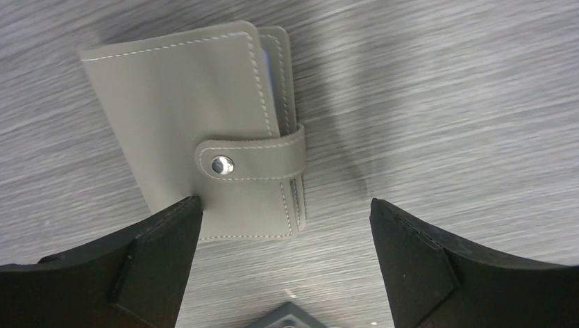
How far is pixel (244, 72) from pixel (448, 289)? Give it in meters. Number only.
0.092
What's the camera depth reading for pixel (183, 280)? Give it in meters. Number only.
0.122
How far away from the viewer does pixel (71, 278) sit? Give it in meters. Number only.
0.060
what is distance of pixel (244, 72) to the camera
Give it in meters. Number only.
0.109
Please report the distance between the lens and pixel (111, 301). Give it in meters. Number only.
0.073
